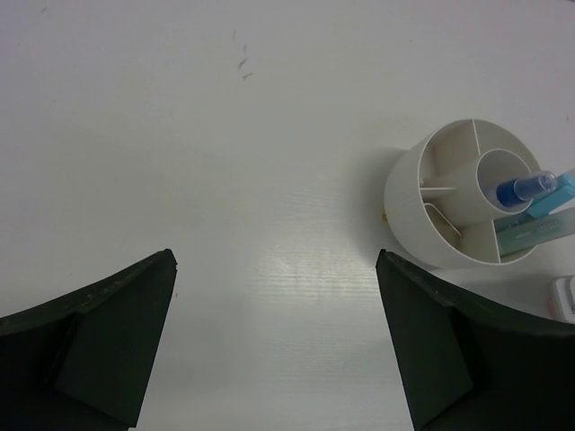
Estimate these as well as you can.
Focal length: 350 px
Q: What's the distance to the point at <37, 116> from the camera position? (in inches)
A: About 13.9 inches.
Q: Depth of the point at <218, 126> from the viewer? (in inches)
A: About 15.5 inches.
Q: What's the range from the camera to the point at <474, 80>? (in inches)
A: About 19.1 inches.
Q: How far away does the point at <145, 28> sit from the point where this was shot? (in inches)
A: About 15.7 inches.
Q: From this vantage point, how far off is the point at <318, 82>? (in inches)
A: About 17.0 inches.
